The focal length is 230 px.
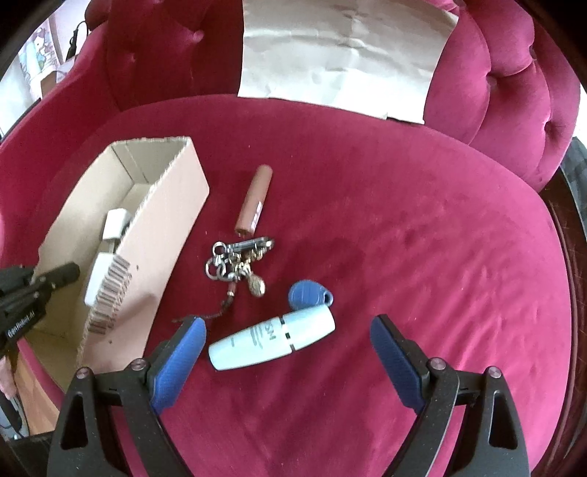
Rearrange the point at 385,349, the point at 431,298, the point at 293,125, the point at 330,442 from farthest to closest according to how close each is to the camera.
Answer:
the point at 293,125, the point at 431,298, the point at 330,442, the point at 385,349

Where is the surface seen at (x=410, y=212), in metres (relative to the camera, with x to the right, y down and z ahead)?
(0.119, -0.042, 0.198)

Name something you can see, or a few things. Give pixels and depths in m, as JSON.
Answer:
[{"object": "sofa seat", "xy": [421, 237], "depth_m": 0.187}, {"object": "white tube", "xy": [274, 339], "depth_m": 0.137}]

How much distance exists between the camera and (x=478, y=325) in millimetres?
151

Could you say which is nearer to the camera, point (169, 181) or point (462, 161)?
point (169, 181)

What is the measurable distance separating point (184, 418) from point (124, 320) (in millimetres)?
88

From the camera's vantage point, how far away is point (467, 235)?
188 mm

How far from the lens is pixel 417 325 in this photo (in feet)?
0.512

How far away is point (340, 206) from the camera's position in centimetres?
20.1

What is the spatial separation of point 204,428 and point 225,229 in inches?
6.64

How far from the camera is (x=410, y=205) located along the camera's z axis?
202 millimetres

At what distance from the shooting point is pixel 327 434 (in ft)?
0.407

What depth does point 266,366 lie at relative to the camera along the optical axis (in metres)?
0.148

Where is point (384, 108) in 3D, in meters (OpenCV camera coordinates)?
(0.144, -0.224, 0.270)

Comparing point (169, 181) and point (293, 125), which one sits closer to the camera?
point (169, 181)

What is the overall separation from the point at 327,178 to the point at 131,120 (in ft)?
1.372

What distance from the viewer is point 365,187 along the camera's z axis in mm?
211

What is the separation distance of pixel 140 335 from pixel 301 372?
126 millimetres
